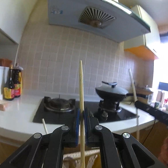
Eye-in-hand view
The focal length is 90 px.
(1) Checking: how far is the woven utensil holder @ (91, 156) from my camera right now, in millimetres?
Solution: 188 millimetres.
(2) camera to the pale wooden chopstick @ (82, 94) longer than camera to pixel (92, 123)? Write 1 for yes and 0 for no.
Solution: 1
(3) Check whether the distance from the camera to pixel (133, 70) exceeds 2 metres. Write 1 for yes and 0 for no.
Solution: 0
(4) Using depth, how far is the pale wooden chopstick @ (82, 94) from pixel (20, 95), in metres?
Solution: 0.762 metres.
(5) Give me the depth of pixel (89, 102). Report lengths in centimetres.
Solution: 83.9 centimetres.
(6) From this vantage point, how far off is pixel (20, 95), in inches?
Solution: 25.5 inches.
